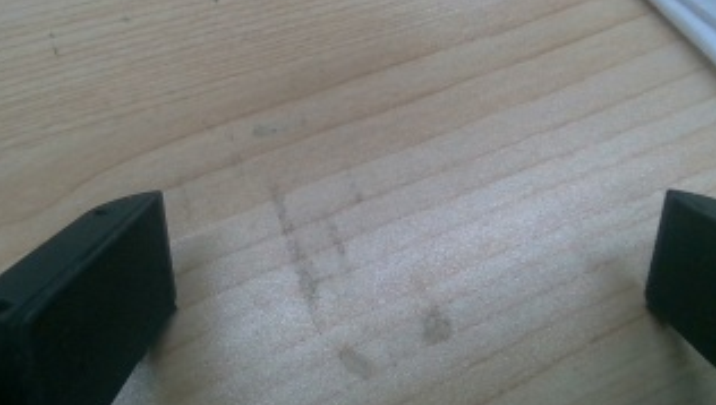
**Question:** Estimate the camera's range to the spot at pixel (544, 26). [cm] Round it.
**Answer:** 13 centimetres from the camera.

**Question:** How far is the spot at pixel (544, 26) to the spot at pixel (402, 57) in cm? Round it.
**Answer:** Roughly 4 centimetres.

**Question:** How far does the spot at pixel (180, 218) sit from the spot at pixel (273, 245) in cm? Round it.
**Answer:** About 2 centimetres apart.

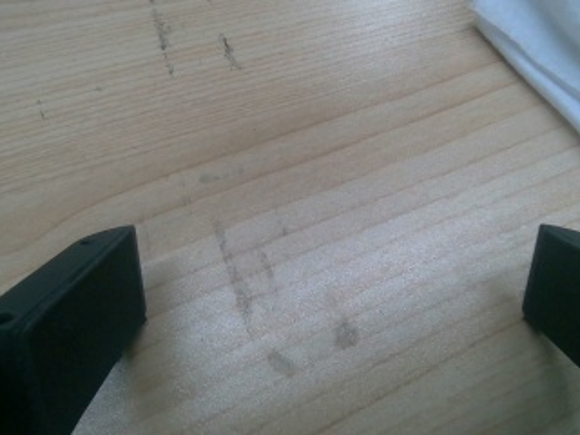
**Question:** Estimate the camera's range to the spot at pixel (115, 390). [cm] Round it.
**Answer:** 9 centimetres from the camera.

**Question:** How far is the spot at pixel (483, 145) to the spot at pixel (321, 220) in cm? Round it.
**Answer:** Roughly 6 centimetres.

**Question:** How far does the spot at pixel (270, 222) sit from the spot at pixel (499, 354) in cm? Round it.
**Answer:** About 7 centimetres apart.

